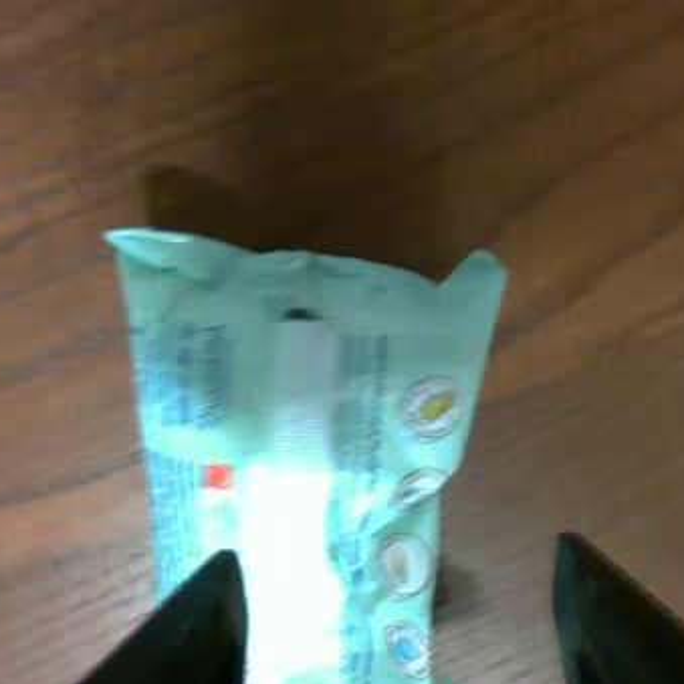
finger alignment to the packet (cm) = 1.4 left / 2.1 up
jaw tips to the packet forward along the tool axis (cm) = 4.0
